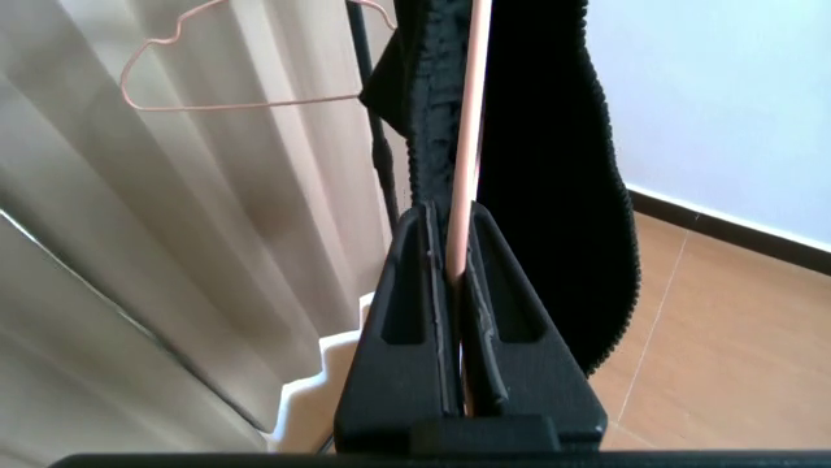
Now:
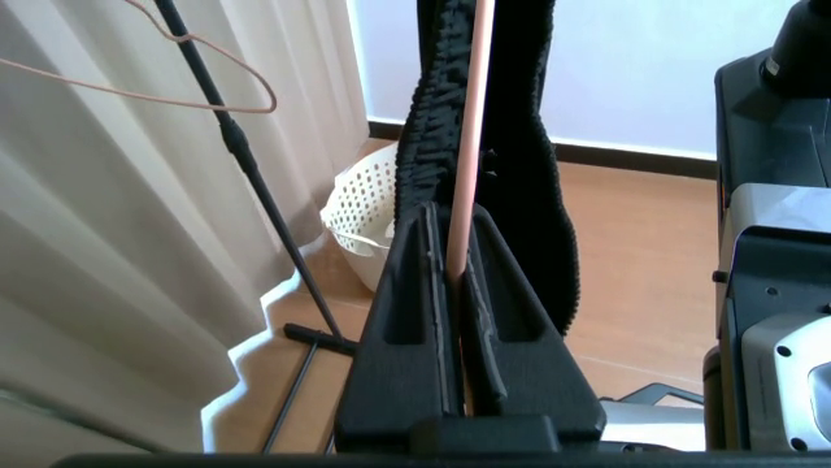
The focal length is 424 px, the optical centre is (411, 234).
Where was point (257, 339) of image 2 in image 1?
[348, 336]
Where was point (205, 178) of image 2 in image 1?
[341, 179]
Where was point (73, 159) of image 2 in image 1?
[244, 145]
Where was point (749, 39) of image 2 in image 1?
out of view
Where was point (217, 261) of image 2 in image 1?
[332, 257]
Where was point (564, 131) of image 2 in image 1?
[714, 203]
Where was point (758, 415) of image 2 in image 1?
out of view
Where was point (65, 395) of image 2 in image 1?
[187, 344]
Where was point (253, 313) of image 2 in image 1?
[350, 311]
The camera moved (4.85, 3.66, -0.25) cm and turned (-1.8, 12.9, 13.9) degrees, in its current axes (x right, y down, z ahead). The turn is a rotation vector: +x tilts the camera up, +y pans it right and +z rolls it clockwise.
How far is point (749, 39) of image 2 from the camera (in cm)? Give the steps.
In image 1: out of view, so can't triangulate
Estimated depth ≈ 122.4 cm
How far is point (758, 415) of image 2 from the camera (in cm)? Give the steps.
In image 1: out of view, so can't triangulate
Estimated depth ≈ 26.4 cm
